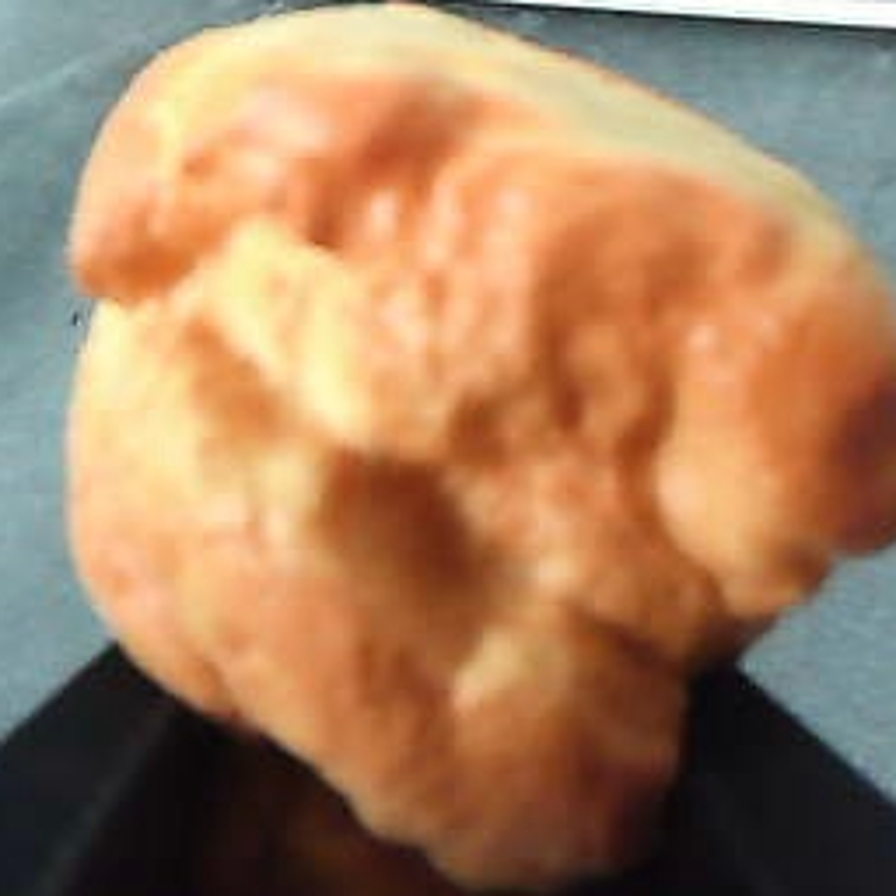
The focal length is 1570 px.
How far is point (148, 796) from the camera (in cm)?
9.1
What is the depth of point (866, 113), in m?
0.439
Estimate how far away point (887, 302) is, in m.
0.088
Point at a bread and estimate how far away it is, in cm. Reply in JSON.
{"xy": [474, 418], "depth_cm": 8.2}
